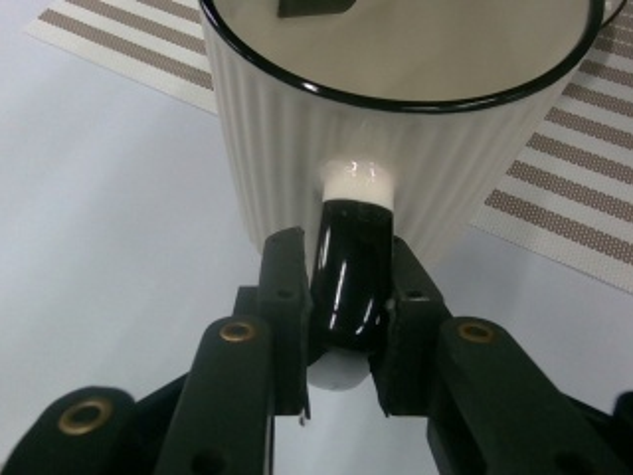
(1) Please tell me the depth of the spot at (127, 232) as seen from the camera. Give it in mm. Roughly is fine. Write numbers in words.
Solution: Two hundred seventeen millimetres
(2) Depth reading at the spot at (169, 339), in mm? Roughly is fine. Write numbers in words.
Solution: One hundred ninety-four millimetres
(3) ok so the spot at (145, 42) and the spot at (93, 266), which one is further away from the camera in this shot
Solution: The spot at (145, 42)
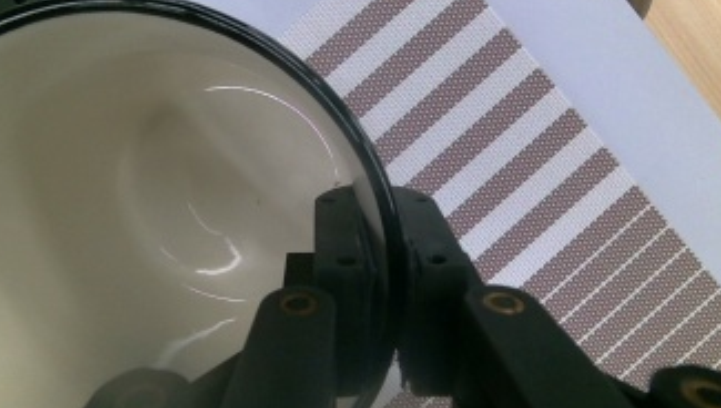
(4) Please tell me the depth of the spot at (98, 211) as seen from the camera. Give it in mm. Roughly is fine. Write numbers in words.
Solution: One hundred twenty-two millimetres
(5) Depth reading at the spot at (493, 147), in mm? Roughly is fine. Write numbers in words.
Solution: Two hundred fourteen millimetres
(6) ok so the spot at (74, 247) and the spot at (262, 233), which one is further away from the camera in this shot
Solution: The spot at (262, 233)
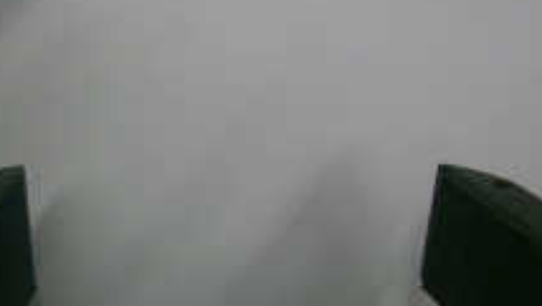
(7) Please tell me the depth of the spot at (18, 158) as seen from the camera. Give it in mm. Roughly is fine. Write numbers in words.
Solution: One hundred nine millimetres
(8) Depth reading at the spot at (49, 231), in mm? Roughly is fine. Write numbers in words.
Solution: One hundred six millimetres
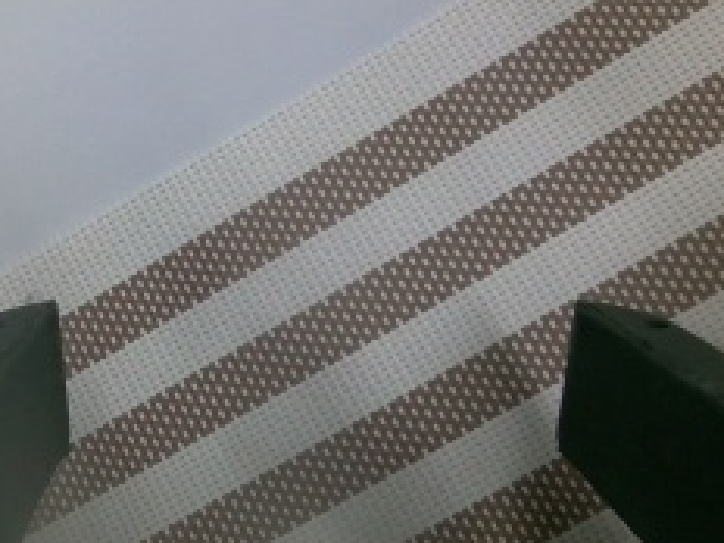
(9) Please tell me the depth of the spot at (613, 313) as seen from the camera. Give it in mm. Roughly is fine. Write numbers in words.
Solution: Ninety-one millimetres
(10) Depth reading at the spot at (23, 410), in mm? Roughly is fine. Write numbers in words.
Solution: Seventy-six millimetres
